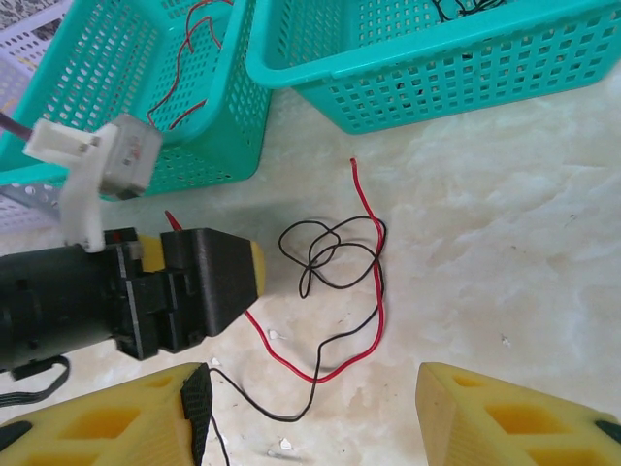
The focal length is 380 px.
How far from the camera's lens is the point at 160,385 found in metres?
0.078

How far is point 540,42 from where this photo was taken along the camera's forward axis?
21.5 centimetres

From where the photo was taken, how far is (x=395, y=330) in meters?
0.248

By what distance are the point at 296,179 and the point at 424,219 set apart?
119 millimetres

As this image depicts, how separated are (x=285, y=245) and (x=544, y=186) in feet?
0.618

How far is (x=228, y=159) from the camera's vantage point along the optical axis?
1.034 ft

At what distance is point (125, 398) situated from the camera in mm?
73

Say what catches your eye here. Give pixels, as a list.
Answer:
- black cable (330, 248)
- red cable (376, 281)

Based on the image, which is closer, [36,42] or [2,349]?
[2,349]

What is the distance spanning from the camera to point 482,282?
23.9cm

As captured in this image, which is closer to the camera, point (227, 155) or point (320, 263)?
point (320, 263)

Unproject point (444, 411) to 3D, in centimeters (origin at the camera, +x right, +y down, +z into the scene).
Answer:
(2.6, 3.4, 7.4)

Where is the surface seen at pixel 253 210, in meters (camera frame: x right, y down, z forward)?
(-0.050, -0.024, 0.338)

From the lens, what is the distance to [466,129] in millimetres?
289

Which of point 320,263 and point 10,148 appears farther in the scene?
point 10,148

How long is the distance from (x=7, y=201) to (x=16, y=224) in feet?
0.260

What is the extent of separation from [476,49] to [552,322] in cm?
16.2

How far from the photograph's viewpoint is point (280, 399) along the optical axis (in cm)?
25.8
